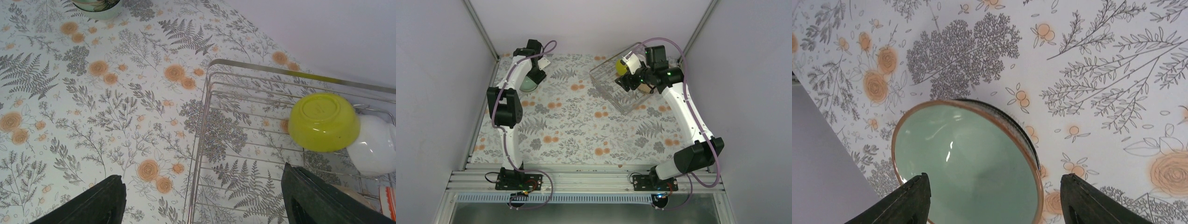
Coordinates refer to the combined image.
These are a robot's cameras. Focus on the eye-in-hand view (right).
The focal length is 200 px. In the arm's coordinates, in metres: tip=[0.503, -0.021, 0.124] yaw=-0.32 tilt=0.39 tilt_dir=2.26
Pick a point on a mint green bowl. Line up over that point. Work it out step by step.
Mint green bowl: at (965, 163)
Where the gripper would land: (1032, 121)
Error right in the image ≈ -0.056 m
Error up in the image ≈ -0.035 m
Image right, in the arm's axes = (cos(yaw), sin(yaw)) = (cos(-0.32), sin(-0.32)) = (0.949, -0.315)
Image up, in the arm's axes = (-sin(yaw), cos(yaw)) = (0.315, 0.949)
Move = error right × image right + error up × image up = -0.056 × (0.949, -0.315) + (-0.035) × (0.315, 0.949) = (-0.064, -0.016) m
New position = tip + move = (0.503, -0.021) + (-0.064, -0.016) = (0.439, -0.037) m
Distance to move = √((-0.064)² + (-0.016)²) = 0.066 m
Already lined up (within 0.02 m)? 0.066 ≥ 0.02, so no
